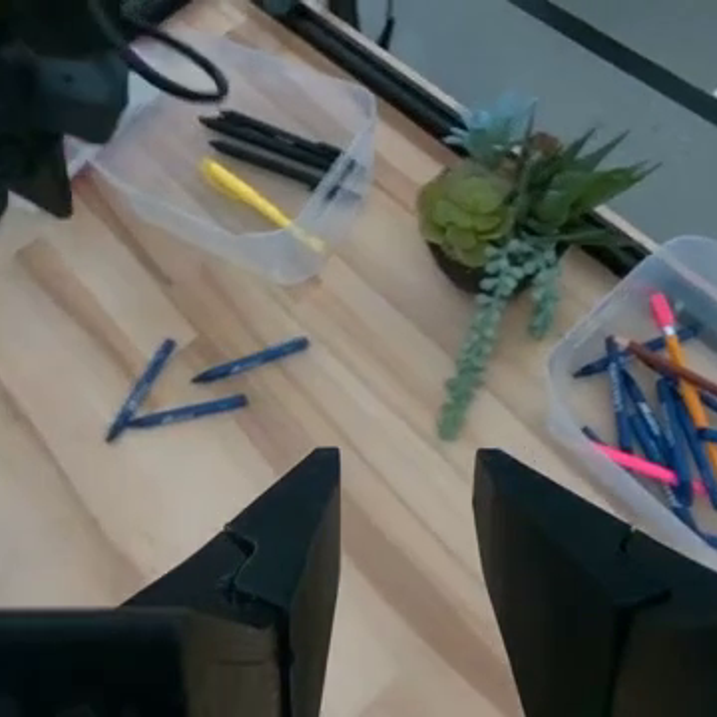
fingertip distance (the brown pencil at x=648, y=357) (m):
0.356
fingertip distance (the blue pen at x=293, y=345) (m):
0.367
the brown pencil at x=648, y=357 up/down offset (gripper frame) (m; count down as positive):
0.088
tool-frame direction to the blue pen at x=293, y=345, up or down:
down
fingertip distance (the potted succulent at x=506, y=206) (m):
0.340
